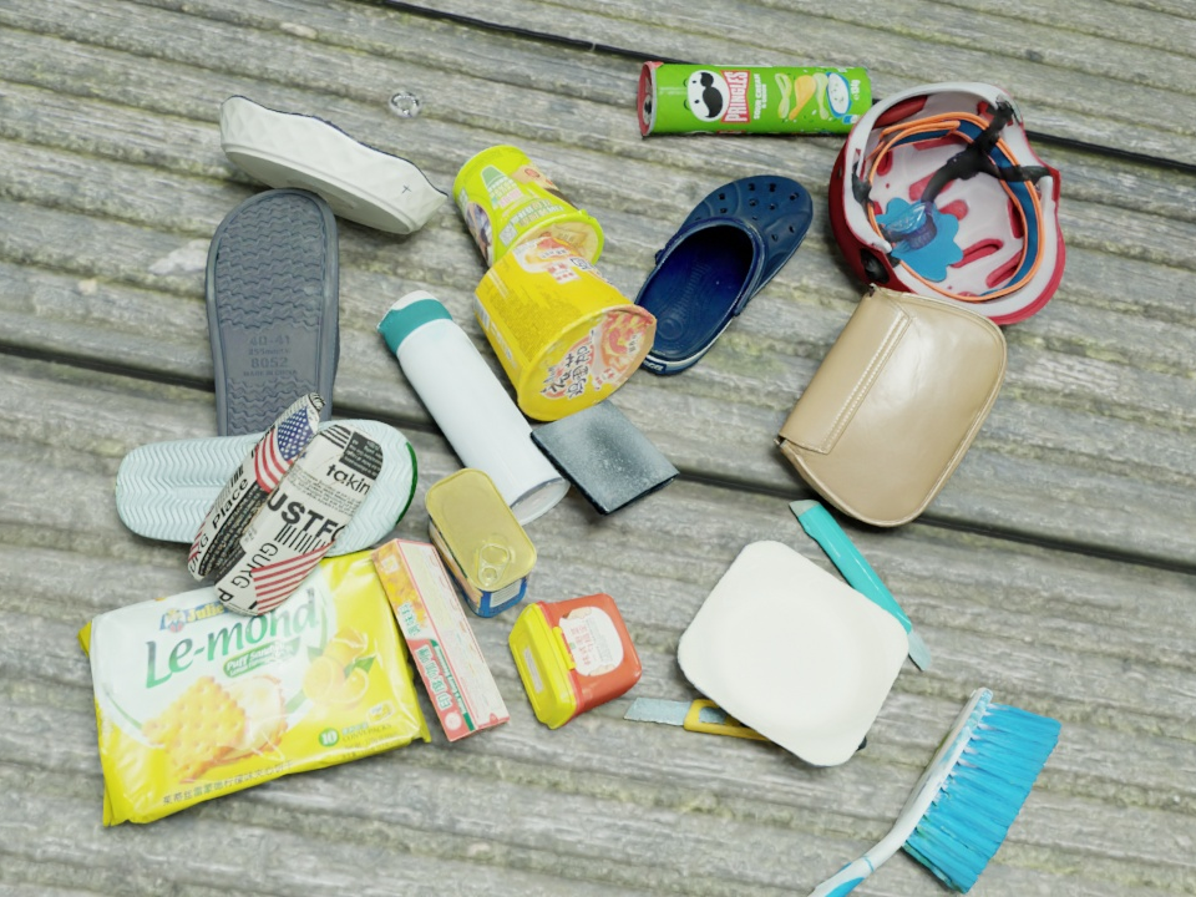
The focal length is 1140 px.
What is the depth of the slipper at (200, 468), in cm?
90.6
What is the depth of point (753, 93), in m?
1.141
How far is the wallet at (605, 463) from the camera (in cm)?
98.1
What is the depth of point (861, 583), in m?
0.989
